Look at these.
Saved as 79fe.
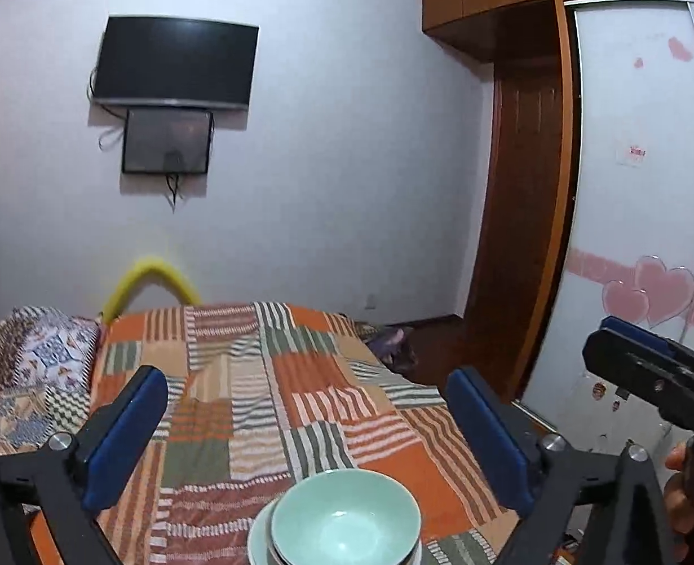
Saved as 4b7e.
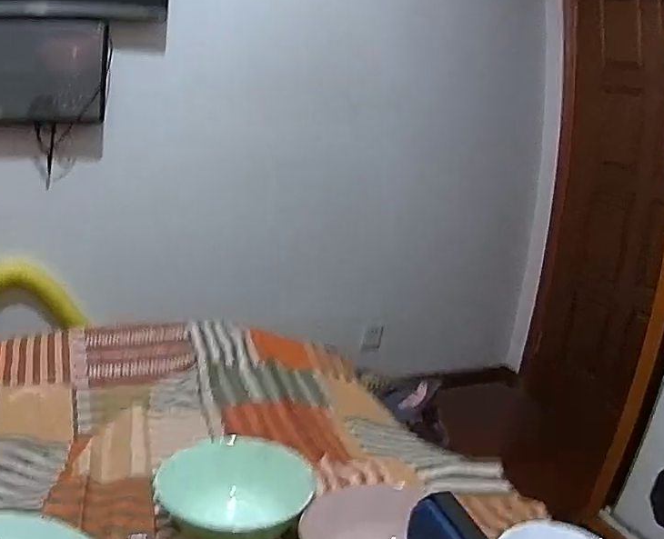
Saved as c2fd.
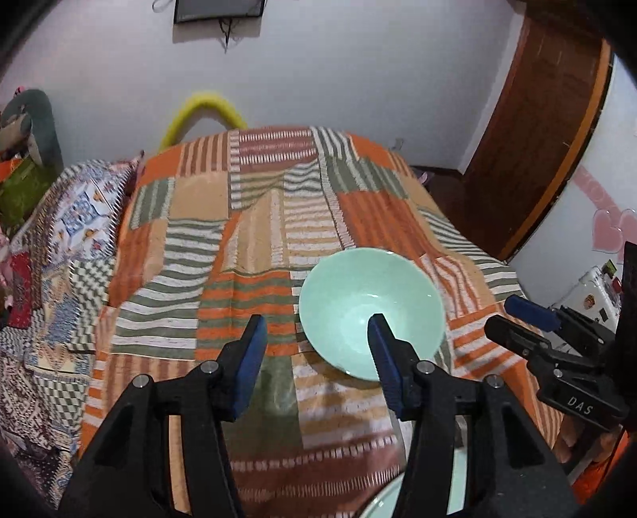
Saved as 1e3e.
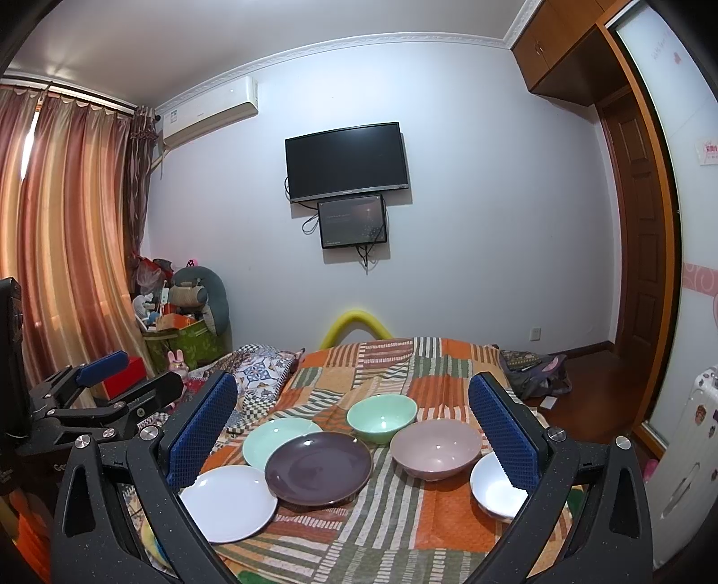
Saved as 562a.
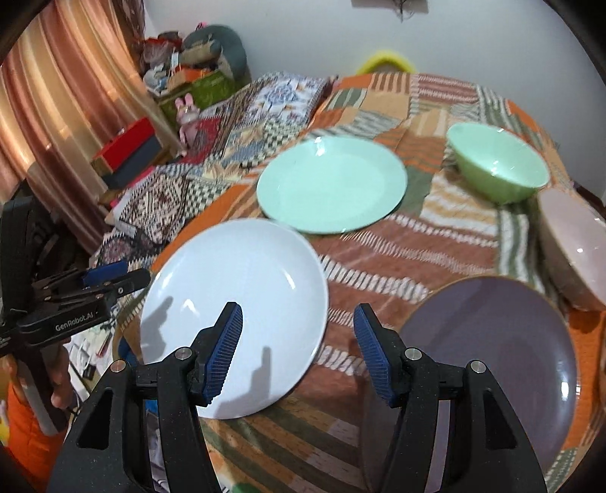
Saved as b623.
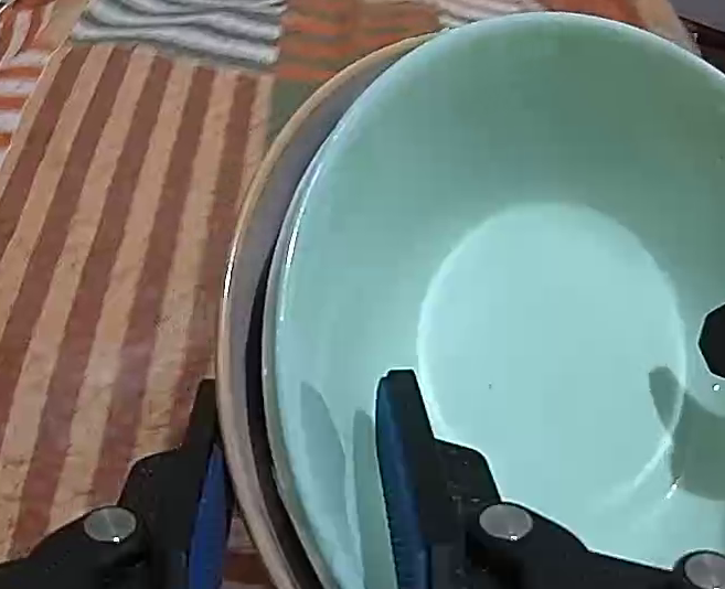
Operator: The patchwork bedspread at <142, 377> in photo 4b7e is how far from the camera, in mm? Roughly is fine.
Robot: 814 mm
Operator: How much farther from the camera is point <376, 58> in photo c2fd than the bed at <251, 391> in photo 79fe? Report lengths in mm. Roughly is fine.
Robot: 377 mm
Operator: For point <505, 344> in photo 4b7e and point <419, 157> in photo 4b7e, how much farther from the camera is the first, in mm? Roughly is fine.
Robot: 534 mm
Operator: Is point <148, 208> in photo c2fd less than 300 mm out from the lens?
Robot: nope
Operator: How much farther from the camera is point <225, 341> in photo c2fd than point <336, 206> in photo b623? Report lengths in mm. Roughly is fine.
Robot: 119 mm
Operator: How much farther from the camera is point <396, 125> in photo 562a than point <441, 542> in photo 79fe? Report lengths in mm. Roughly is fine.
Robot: 67 mm
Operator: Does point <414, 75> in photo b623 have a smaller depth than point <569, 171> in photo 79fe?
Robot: yep
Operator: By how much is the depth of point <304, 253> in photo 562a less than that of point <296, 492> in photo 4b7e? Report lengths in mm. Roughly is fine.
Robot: 290 mm
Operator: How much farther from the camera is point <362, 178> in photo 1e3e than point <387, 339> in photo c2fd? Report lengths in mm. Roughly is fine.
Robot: 1448 mm
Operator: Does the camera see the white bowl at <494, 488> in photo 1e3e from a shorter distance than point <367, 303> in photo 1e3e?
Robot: yep
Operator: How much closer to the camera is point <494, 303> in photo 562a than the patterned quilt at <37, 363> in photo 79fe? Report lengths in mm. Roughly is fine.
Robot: 425 mm
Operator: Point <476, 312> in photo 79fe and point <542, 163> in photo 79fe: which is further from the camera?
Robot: point <476, 312> in photo 79fe
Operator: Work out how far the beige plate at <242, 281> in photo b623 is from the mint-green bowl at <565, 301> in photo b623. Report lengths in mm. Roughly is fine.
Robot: 88 mm
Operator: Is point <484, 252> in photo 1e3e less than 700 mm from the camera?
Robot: nope
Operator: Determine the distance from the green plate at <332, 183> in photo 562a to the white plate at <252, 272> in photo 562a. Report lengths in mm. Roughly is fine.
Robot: 146 mm
